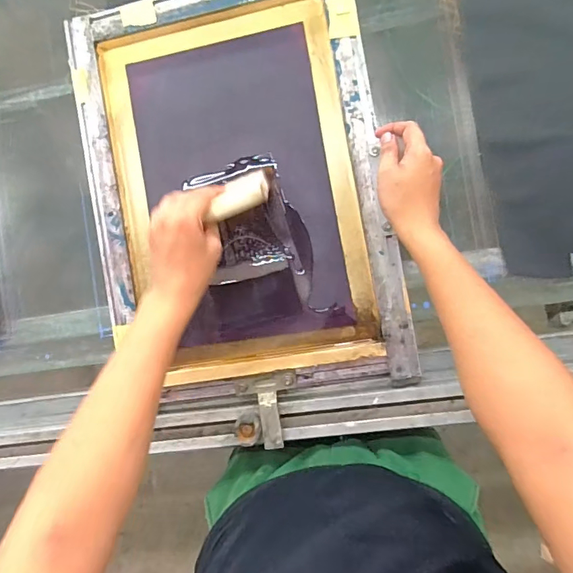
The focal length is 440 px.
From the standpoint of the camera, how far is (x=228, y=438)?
0.59m

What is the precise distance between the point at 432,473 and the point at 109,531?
0.36 m

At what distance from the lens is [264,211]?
0.59 m

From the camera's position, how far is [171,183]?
593mm

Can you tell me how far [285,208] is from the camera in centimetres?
59.1

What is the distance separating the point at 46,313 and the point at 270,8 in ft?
1.81

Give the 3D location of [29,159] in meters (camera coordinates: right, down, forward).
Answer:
(-0.391, -0.194, 0.641)

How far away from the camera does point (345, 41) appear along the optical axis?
537 millimetres

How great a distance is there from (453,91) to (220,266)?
0.38 metres

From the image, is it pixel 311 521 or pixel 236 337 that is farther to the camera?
pixel 236 337

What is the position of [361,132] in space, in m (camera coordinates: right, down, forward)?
(0.095, -0.197, 0.548)

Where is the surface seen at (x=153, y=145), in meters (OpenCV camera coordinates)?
(-0.185, -0.197, 0.593)

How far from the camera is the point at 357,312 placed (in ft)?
1.95

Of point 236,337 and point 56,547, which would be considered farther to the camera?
point 236,337

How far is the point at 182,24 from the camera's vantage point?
0.56m

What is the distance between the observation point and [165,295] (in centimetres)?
44.5

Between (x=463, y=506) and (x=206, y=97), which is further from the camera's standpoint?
(x=206, y=97)

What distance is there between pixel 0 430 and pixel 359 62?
73.9cm

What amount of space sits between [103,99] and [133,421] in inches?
17.29

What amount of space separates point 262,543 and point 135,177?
18.97 inches

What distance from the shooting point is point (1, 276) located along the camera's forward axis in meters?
0.65

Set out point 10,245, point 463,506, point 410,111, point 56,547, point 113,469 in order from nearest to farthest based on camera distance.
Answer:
point 56,547
point 113,469
point 463,506
point 410,111
point 10,245

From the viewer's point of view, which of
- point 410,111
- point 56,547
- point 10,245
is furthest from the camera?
point 10,245
